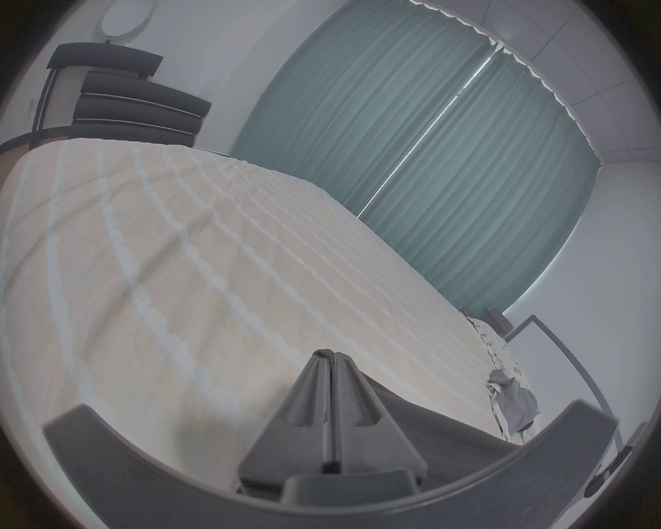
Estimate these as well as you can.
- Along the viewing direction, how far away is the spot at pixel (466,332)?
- In this image, the depth of the spot at pixel (466,332) is roughly 77 cm.
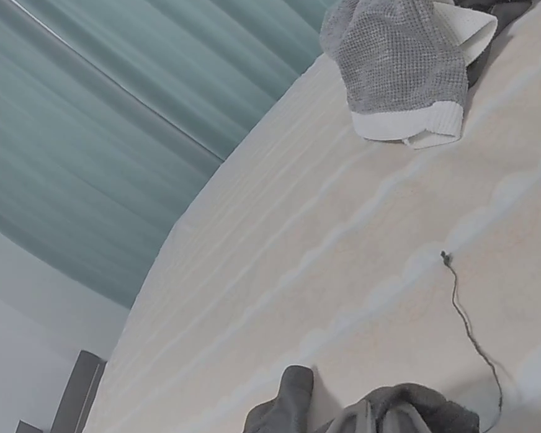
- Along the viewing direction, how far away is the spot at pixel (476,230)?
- In this image, the depth of the spot at pixel (476,230) is roughly 13 cm.
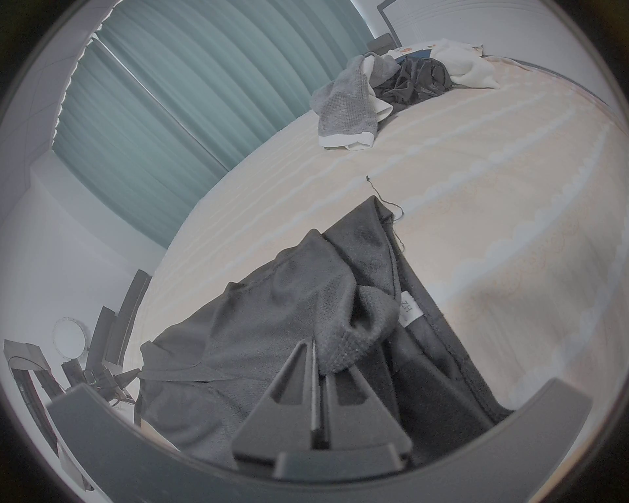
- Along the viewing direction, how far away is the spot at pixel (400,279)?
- In this image, the depth of the spot at pixel (400,279) is roughly 11 cm.
